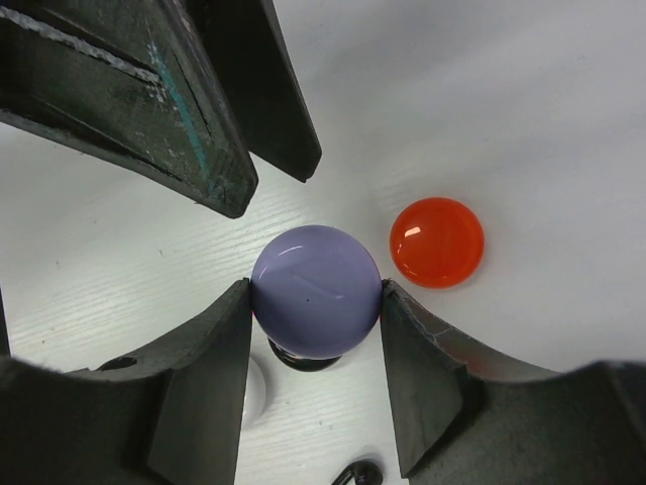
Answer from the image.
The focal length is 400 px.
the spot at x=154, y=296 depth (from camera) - 10.5 inches.
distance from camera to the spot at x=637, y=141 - 7.9 inches.
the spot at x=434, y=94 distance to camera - 9.1 inches.
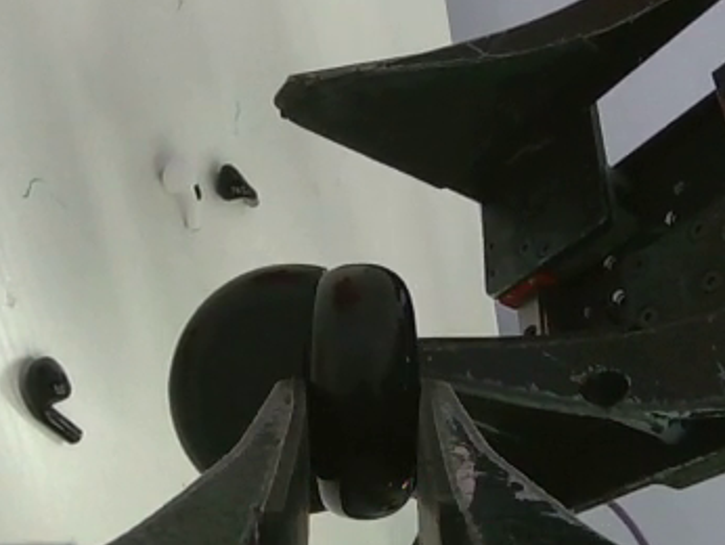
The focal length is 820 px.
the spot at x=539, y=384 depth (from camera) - 6.4 inches.
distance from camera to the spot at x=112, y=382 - 11.9 inches.
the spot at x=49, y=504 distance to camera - 10.6 inches.
